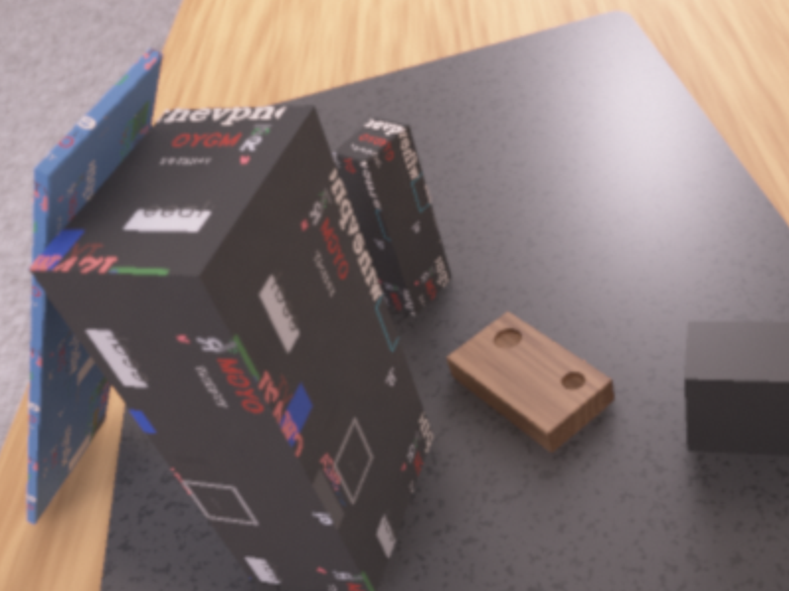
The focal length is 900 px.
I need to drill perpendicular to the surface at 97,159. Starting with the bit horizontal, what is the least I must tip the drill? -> 35°
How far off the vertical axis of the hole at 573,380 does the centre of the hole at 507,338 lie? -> 4 cm
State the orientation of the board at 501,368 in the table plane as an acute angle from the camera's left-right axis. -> 53°
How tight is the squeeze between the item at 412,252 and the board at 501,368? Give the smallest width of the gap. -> 4 cm
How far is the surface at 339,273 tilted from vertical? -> 0°
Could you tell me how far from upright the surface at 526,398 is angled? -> 90°
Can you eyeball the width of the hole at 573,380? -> 1 cm
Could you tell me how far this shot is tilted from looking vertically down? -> 50°
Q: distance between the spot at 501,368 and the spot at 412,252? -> 7 cm
